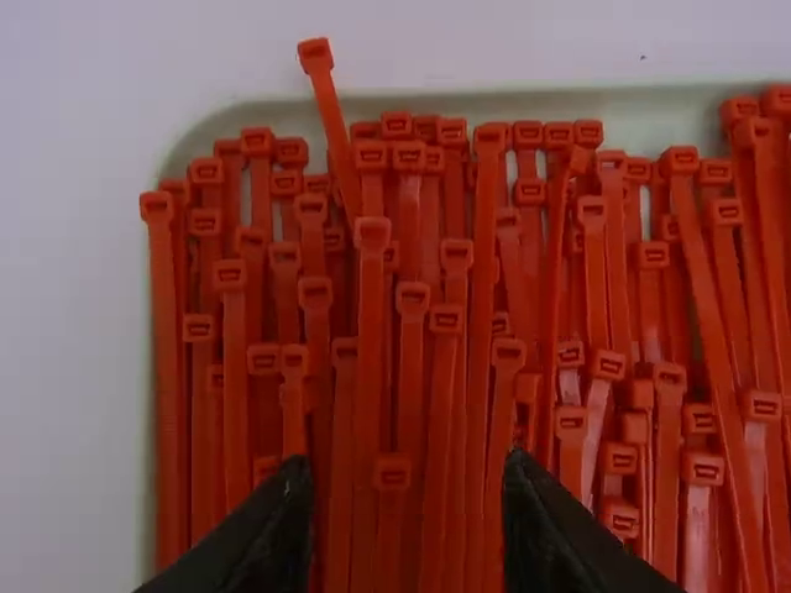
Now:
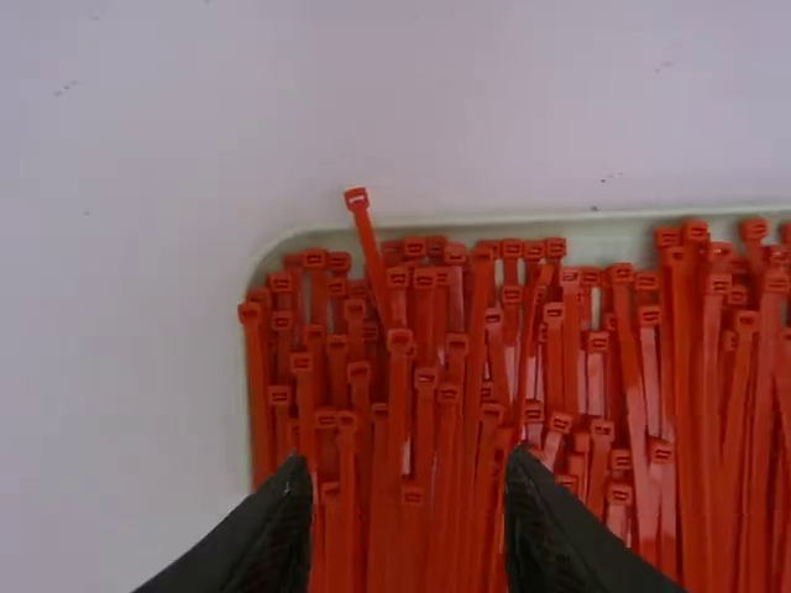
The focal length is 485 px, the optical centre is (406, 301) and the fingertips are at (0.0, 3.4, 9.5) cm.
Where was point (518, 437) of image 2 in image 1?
[548, 389]
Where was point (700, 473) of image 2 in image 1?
out of view
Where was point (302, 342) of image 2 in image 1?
[233, 250]
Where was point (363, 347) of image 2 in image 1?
[323, 261]
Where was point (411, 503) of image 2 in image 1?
[392, 486]
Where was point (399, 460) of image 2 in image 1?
[373, 419]
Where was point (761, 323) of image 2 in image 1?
out of view
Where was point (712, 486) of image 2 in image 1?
out of view
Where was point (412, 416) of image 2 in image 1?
[392, 354]
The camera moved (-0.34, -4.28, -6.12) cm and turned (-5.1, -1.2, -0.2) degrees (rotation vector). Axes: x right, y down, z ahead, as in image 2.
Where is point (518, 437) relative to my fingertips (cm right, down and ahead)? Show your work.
Same point in image 1: (548, 389)
Lens distortion: small
With the camera's turn undone = (548, 389) rotated by (5.1, 1.2, 0.2) degrees = (557, 346)
Parallax in y = 346 − 437 = -91 px
Pixels from centre = 346 − 301 = 45 px
Depth = (focal length × move down − pixels from centre × move ahead) / parallax = (485 × (-4.28) − 45 × (-6.12)) / (-91) = (-2075.8 − (-275.4)) / (-91) = -1800.4 / (-91) = 19.8 cm
Right of the camera = (x − centre x) × depth / focal length = (518 − 406) × 19.8 / 485 = 4.6 cm
Down from the camera = (y − centre y) × depth / focal length = (437 − 301) × 19.8 / 485 = 5.6 cm
From the fingertips = (right, down, depth) − fingertips = (4.6, 5.6, 19.8) − (0.0, 3.4, 9.5) = (4.6, 2.2, 10.3) cm
Between the fingers? no
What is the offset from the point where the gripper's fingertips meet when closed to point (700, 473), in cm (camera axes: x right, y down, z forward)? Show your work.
Same point in image 1: out of view, so can't triangulate
Depth ≈ 19.0 cm
Right of the camera ≈ 11.7 cm
Down from the camera ≈ 6.9 cm
From the fingertips = (right, down, depth) − fingertips = (11.7, 6.9, 19.0) − (0.0, 3.4, 9.5) = (11.7, 3.5, 9.5) cm
Between the fingers? no
